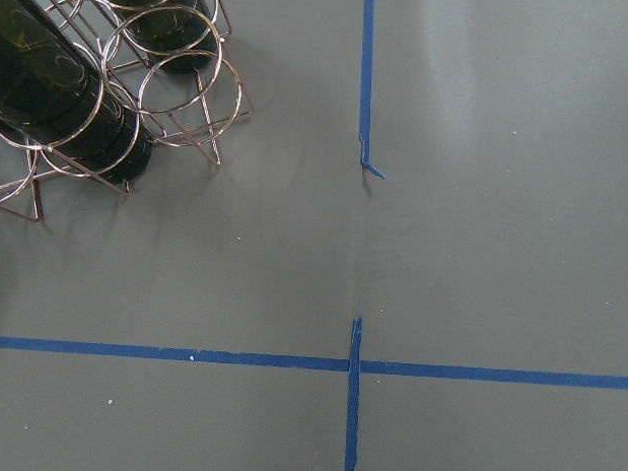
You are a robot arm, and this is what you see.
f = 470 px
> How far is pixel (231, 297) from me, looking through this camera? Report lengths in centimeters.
Around 40.7 cm
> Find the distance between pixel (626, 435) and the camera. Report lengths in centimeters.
Around 36.3 cm
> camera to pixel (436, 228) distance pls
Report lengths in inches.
Around 16.0 in
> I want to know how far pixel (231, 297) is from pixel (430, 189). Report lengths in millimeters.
Around 198 mm
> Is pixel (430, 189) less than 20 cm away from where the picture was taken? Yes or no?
No
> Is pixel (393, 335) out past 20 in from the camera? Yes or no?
No
